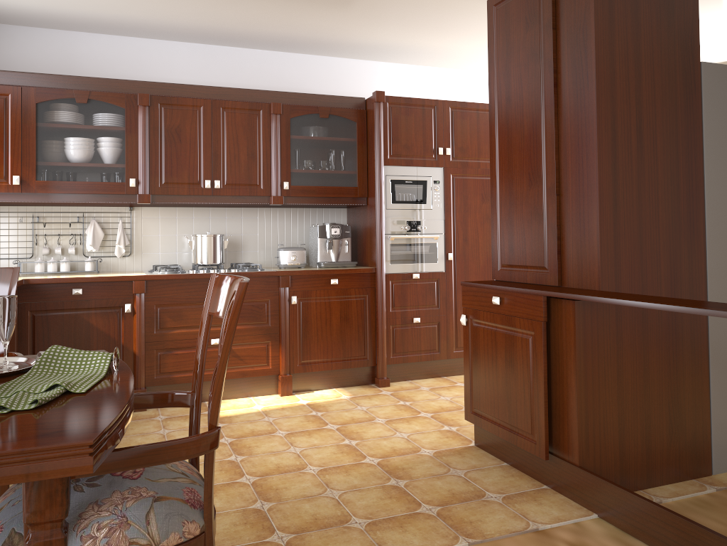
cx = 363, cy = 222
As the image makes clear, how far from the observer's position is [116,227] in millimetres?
4306

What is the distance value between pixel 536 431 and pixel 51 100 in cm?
326

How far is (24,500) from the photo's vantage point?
814 mm

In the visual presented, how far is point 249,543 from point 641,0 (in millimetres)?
2538

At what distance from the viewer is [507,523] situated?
2.22 meters

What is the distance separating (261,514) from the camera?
232 cm

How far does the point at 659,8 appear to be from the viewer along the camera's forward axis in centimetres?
260

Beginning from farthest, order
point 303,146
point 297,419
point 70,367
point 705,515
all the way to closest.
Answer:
point 303,146, point 297,419, point 705,515, point 70,367

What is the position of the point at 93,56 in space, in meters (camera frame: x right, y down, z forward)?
(-1.85, -1.13, 4.29)

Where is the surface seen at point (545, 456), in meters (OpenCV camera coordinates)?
(0.72, 0.92, 2.47)

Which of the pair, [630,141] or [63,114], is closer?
[630,141]

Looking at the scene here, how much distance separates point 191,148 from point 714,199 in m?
2.98

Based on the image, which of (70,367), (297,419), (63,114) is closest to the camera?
(70,367)

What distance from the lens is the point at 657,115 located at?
8.47ft

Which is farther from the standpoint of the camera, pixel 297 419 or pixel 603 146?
pixel 297 419

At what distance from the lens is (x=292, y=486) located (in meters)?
2.58

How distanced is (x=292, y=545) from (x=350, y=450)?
3.11ft

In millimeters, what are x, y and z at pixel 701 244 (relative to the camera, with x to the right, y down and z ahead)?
(1425, 91, 2650)

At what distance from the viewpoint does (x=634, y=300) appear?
2.06 m

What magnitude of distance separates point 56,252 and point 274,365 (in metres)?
1.61

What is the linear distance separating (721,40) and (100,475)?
5.03 m

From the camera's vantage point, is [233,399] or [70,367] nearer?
[70,367]

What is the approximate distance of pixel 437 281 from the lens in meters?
4.56
